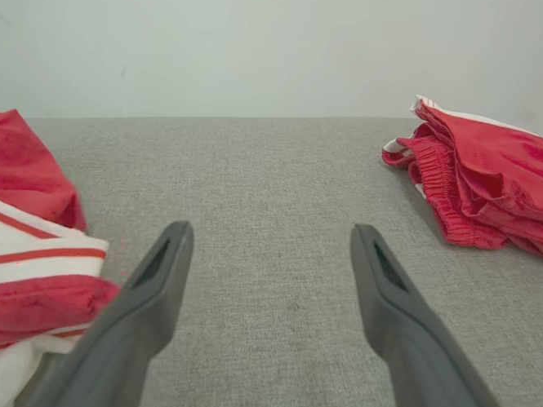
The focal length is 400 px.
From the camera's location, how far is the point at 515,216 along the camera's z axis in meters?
0.252

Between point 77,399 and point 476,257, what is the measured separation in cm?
25.9

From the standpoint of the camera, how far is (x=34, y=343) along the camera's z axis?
0.592ft

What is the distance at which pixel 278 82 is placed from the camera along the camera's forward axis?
25.41 inches

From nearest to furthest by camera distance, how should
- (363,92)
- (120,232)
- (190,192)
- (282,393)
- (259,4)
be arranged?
(282,393) → (120,232) → (190,192) → (259,4) → (363,92)

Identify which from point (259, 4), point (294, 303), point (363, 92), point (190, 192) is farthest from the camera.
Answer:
point (363, 92)

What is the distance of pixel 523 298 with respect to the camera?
24.2cm

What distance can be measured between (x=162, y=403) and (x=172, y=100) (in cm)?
54.1

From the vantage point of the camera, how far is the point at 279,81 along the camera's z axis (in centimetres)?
64.4

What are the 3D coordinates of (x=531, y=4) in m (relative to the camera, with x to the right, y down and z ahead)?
(0.418, -0.319, 0.611)

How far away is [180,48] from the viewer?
598 mm

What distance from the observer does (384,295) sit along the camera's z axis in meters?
0.083

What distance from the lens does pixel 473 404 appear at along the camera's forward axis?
2.42 inches

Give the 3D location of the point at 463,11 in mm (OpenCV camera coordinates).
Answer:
(302, -303, 608)

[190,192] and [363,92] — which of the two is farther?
[363,92]

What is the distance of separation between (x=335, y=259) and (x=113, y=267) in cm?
12.9

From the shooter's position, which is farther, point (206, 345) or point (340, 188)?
point (340, 188)

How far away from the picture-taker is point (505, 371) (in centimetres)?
20.2

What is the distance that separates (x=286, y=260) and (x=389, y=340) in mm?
165

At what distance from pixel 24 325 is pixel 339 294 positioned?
151mm

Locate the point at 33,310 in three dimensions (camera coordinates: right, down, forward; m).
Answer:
(-0.091, 0.041, 0.156)

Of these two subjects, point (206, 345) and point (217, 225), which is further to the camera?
point (217, 225)

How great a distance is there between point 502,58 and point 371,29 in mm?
242
